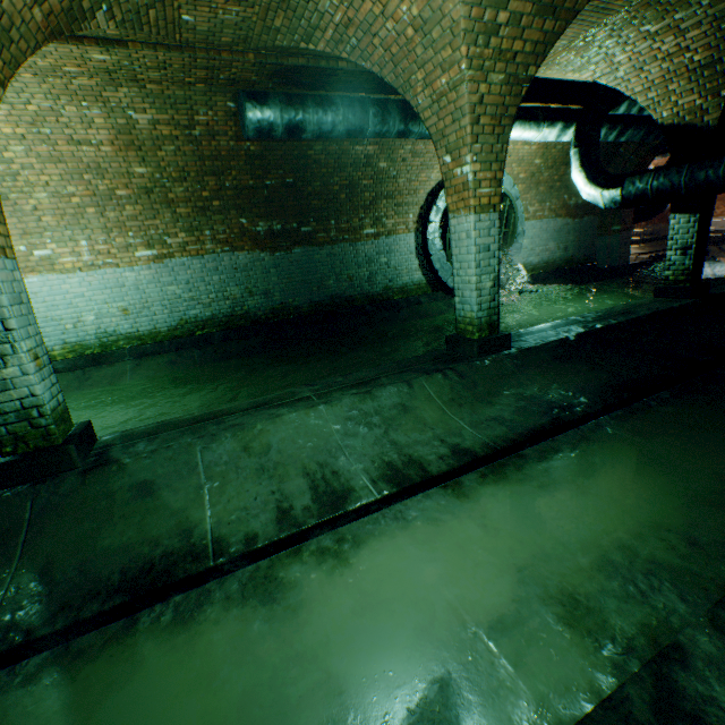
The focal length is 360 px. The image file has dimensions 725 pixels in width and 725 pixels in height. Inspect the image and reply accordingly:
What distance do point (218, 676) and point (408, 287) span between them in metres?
9.13

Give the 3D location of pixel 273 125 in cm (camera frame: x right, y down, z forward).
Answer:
(-134, -357, 545)

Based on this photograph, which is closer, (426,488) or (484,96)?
(426,488)

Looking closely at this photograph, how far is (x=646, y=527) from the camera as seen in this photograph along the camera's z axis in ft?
8.01

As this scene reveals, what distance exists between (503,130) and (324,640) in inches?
201

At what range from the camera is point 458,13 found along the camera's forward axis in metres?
3.34

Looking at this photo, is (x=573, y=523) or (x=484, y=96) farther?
(x=484, y=96)

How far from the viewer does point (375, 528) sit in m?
2.73

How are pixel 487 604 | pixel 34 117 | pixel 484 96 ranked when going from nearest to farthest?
pixel 487 604 < pixel 484 96 < pixel 34 117

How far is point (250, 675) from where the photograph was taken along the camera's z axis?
6.05 ft

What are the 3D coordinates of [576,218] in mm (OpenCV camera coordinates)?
(7078, -4787, 12016)

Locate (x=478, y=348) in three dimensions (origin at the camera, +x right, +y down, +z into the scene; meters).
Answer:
(1.53, -0.19, 4.77)

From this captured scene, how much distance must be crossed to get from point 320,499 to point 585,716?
6.39 ft

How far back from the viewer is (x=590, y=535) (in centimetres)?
243

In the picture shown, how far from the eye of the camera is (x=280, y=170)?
7637 millimetres

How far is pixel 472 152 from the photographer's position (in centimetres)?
415

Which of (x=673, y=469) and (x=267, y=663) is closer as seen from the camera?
(x=267, y=663)

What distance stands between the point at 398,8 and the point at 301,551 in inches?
201

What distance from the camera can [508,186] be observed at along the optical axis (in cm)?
1012

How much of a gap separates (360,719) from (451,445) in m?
2.18

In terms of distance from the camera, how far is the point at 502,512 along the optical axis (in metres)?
2.73

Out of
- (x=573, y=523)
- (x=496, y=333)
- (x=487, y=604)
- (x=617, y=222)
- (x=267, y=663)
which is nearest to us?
(x=267, y=663)

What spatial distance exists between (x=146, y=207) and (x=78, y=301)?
2.24 metres
